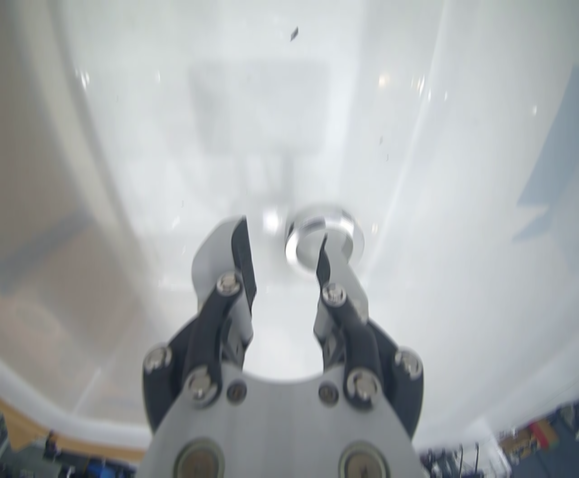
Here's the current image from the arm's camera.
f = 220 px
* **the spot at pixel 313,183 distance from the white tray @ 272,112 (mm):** 44
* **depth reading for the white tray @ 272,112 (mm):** 107
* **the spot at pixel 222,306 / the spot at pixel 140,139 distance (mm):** 101
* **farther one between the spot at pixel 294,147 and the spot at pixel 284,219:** spot at pixel 284,219
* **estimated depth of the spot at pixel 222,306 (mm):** 78
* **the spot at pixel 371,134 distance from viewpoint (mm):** 114
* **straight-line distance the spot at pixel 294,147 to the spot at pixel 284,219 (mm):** 44
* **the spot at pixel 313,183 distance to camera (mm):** 127
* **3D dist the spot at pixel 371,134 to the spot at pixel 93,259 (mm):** 176
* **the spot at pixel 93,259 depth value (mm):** 126
